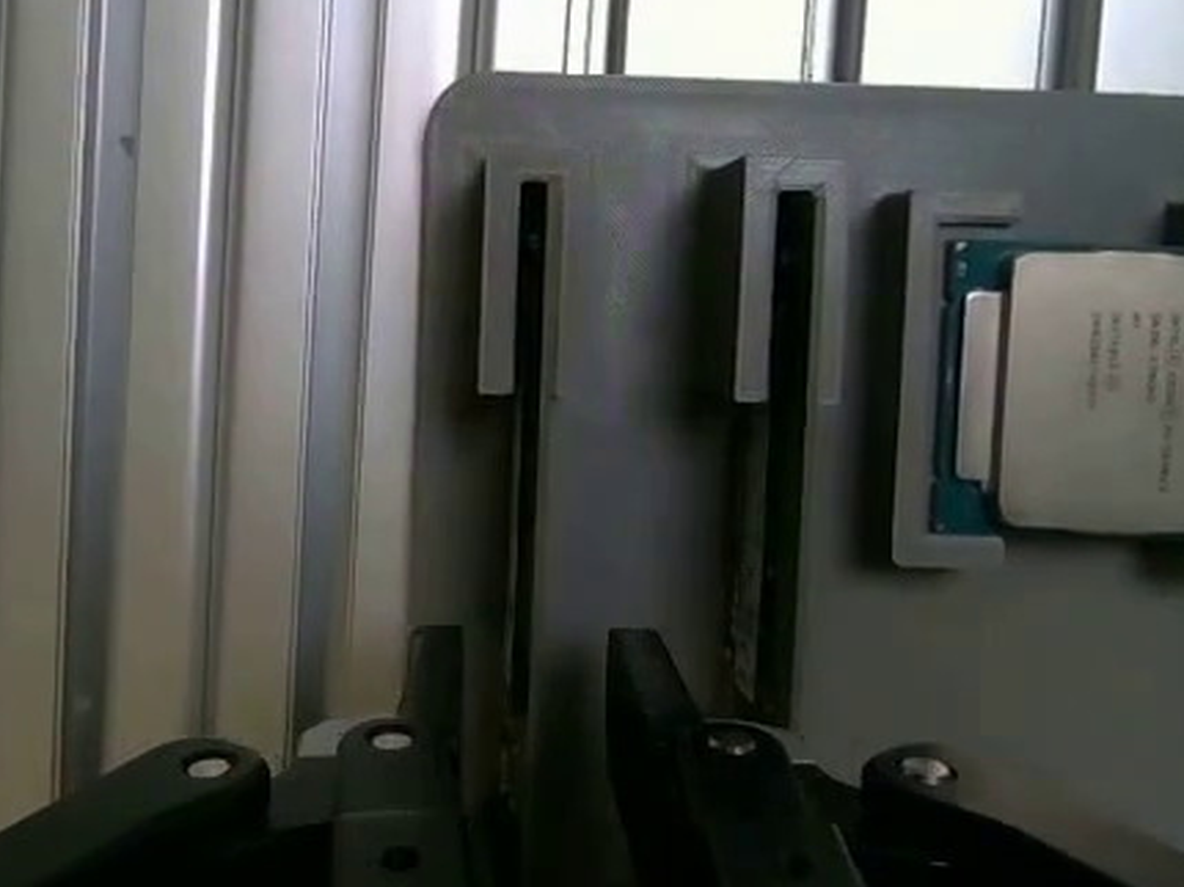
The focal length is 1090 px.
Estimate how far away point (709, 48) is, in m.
0.182
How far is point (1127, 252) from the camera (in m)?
0.160
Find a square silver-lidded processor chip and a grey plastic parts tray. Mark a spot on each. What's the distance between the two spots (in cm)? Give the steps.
Square silver-lidded processor chip: at (1127, 353), depth: about 16.1 cm
Grey plastic parts tray: at (681, 276), depth: about 17.6 cm
Difference in the image plane: about 6.5 cm
Depth difference = 17.6 - 16.1 = 1.5 cm
Straight-line distance = sqrt(difference in the image plane^2 + depth difference^2) = sqrt(6.5^2 + 1.5^2) = 6.7 cm
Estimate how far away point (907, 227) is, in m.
0.165
